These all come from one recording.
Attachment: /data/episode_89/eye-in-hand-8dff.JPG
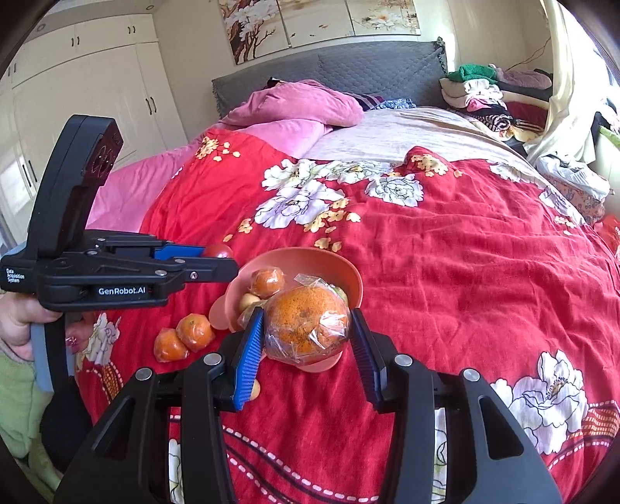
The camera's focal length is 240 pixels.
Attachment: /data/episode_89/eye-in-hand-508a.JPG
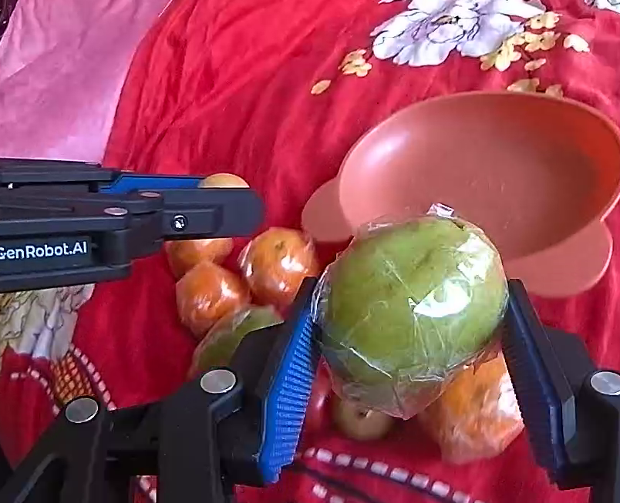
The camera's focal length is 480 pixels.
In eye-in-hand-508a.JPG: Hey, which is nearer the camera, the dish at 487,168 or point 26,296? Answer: The dish at 487,168.
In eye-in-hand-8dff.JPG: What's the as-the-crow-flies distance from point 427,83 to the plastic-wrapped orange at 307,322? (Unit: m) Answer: 2.097 m.
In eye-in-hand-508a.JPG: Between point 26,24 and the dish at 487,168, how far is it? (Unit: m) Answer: 0.524 m.
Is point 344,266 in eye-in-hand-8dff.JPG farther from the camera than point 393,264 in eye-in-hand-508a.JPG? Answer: Yes.
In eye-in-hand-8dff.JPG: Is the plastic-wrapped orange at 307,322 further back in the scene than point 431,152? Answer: No.
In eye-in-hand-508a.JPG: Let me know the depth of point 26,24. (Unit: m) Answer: 0.438 m.
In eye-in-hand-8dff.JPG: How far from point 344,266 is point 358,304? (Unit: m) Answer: 0.056 m.
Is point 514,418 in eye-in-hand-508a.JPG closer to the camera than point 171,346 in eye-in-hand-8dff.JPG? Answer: Yes.
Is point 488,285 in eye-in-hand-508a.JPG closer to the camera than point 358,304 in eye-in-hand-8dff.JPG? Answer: Yes.
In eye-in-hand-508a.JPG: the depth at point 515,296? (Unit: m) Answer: 0.103 m.
